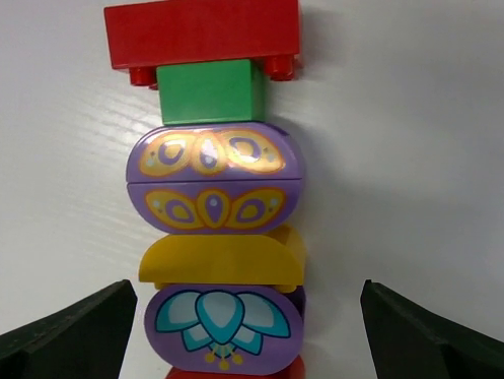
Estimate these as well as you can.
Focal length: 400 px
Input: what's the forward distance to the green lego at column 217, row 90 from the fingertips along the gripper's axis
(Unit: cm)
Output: 4.1 cm.
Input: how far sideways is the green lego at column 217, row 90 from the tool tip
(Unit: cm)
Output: 0.9 cm to the left.
